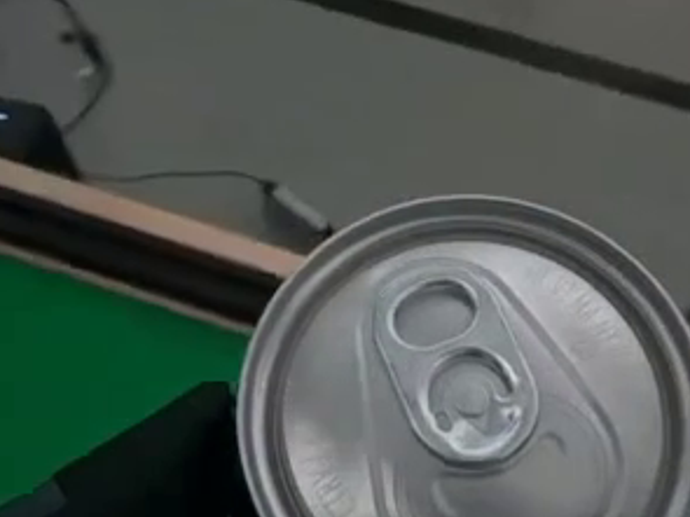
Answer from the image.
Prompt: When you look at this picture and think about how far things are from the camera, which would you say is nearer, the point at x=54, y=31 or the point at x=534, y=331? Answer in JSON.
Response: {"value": "point at x=534, y=331"}

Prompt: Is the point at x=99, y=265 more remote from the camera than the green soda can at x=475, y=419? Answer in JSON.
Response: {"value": true}

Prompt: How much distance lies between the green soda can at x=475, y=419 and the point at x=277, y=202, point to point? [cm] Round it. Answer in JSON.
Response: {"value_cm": 125}

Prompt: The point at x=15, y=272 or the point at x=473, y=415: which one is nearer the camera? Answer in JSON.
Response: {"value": "point at x=473, y=415"}

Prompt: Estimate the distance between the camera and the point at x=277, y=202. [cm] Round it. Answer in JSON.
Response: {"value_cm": 132}

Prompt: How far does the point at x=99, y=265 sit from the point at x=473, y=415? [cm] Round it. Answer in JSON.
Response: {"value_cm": 29}

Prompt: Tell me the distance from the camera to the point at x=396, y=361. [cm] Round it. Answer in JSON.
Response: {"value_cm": 9}

